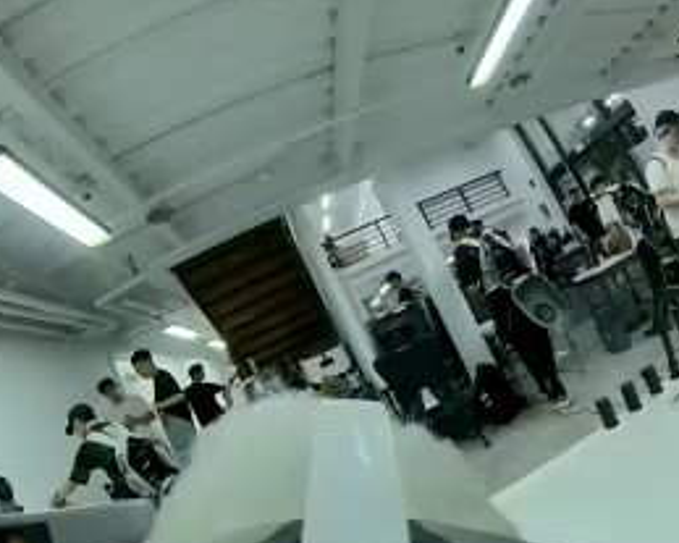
Operator: Does the camera see the spot at [121, 129] at a greater distance than the spot at [633, 418]? Format: JSON
Robot: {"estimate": true}
Operator: is the camera less than 2 metres away from the spot at [211, 276]
Format: JSON
Robot: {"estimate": false}
Operator: Measure how far the spot at [211, 276] and the spot at [132, 156] are from each other. Report lengths in meters. Format: JSON
Robot: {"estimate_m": 1.95}
Operator: I'm trying to figure out if the spot at [132, 156] or the spot at [384, 140] is closer to the camera. Which? Format: JSON
Robot: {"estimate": "spot at [132, 156]"}
